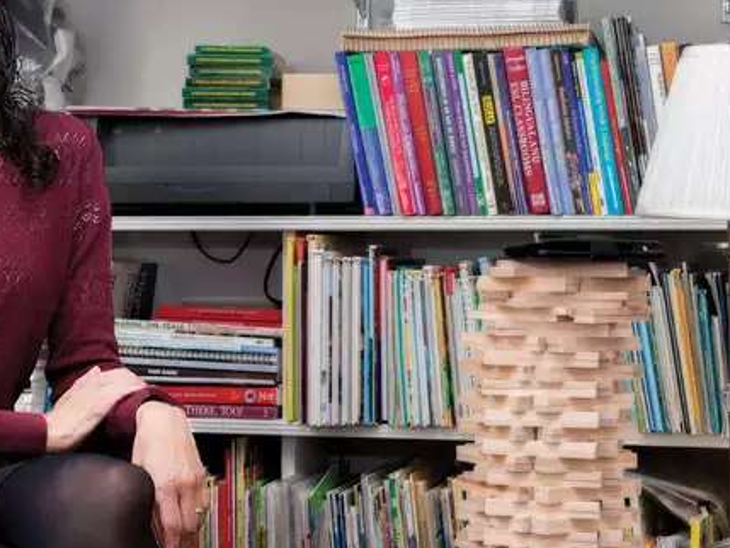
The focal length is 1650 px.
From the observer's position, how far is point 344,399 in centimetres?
256

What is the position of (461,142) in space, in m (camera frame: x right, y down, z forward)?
(0.15, -0.20, 2.54)

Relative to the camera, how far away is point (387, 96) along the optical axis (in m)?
2.55

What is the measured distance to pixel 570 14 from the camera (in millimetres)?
2628

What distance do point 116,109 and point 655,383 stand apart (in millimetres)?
940

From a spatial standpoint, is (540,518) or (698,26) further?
(698,26)

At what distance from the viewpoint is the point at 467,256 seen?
9.34 feet

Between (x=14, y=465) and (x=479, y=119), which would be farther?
(x=479, y=119)

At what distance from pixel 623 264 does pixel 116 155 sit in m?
1.02

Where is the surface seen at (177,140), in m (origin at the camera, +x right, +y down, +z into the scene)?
(-0.30, -0.21, 2.61)

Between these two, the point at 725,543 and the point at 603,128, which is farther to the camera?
the point at 603,128

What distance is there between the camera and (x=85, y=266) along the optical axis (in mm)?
1956

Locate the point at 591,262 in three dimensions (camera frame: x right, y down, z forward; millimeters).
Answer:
(257, -13, 1883)

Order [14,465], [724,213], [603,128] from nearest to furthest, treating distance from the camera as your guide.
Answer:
1. [14,465]
2. [724,213]
3. [603,128]

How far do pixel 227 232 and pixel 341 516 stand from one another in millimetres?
588

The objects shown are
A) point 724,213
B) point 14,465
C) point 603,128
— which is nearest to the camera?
point 14,465

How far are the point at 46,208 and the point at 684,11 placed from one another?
4.24 feet

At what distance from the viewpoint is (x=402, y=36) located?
255 centimetres

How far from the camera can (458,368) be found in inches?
100

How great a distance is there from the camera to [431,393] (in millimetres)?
2552

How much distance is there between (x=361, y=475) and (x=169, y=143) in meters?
0.62

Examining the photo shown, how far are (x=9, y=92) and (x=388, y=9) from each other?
1021mm

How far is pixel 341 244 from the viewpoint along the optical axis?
2.71 meters
